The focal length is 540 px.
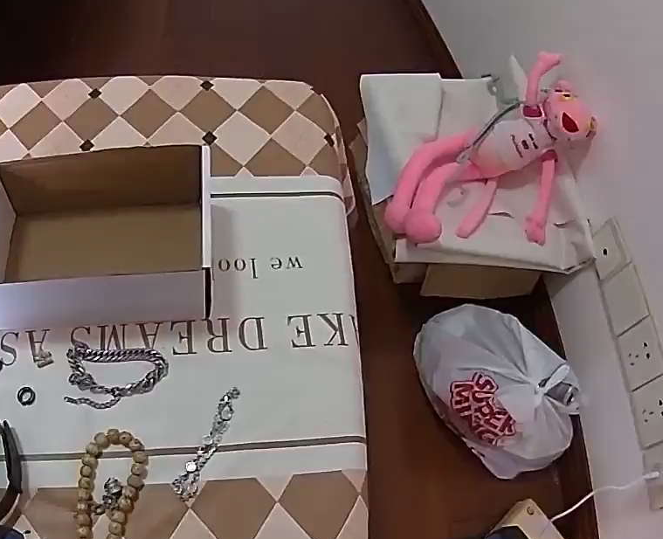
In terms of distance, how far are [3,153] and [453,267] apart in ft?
2.180

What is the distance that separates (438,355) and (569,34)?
0.638m

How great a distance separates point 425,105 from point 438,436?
0.604m

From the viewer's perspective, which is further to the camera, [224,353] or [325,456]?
[224,353]

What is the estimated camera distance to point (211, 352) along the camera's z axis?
39.5cm

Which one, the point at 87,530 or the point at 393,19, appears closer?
the point at 87,530

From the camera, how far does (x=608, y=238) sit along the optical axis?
80.2cm

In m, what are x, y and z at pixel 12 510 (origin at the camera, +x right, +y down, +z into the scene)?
(-0.220, 0.161, 0.298)

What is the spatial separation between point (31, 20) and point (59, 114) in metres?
1.174

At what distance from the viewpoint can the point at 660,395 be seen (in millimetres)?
665

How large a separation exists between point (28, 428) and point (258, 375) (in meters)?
0.177

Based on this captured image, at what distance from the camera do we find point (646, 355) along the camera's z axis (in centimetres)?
70.2

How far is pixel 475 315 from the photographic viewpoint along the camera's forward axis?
881 millimetres

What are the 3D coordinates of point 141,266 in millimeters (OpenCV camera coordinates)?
(-153, -6, 420)

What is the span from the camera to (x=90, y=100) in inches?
20.60

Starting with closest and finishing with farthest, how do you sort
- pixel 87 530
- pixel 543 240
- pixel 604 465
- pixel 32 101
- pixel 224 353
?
pixel 87 530 → pixel 224 353 → pixel 32 101 → pixel 604 465 → pixel 543 240

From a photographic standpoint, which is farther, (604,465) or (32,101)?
(604,465)

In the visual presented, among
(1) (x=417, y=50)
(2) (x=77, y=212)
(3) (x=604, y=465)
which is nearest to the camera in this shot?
(2) (x=77, y=212)

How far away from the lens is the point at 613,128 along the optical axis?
0.777m

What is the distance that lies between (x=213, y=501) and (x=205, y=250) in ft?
0.566

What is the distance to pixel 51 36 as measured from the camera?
1283 millimetres

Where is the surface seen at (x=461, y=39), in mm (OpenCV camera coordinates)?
(349, -607, 1293)

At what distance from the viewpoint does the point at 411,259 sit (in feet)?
2.685
